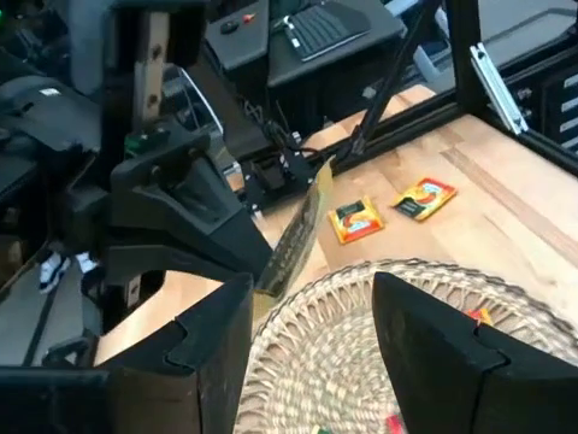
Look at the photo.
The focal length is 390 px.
Operator: From where this photo was taken, how far away is the point at (x=544, y=23)? Give it in inches. No need to be exact. Answer in a sentence.
Robot: The camera's distance to the point at (x=544, y=23) comes out to 88 in.
Operator: Report the depth value at the point at (x=308, y=50). Give it in inches. No need to be exact. Answer in a sentence.
Robot: In camera coordinates, the point at (x=308, y=50) has a depth of 38 in.
Operator: Straight-line distance, the point at (x=55, y=393) to the point at (x=308, y=50)? Give it in inches. No need to be exact. Answer in a sentence.
Robot: The real-world distance between the point at (x=55, y=393) and the point at (x=308, y=50) is approximately 41 in.
Operator: In terms of distance to the camera, which is greater: the point at (x=503, y=186) or the point at (x=508, y=398)? Answer in a sentence.
Robot: Looking at the point at (x=503, y=186) and the point at (x=508, y=398), the one further back is the point at (x=503, y=186).
Operator: How far does the camera sit from the point at (x=312, y=400)? Give it in inches. No need to be exact. Answer in a sentence.
Robot: Measured from the camera, the point at (x=312, y=400) is 16 in away.
Operator: Estimate the distance from the camera to the point at (x=5, y=334). Give it in inches. No need to be exact. Answer in a sentence.
Robot: The point at (x=5, y=334) is at a depth of 86 in.
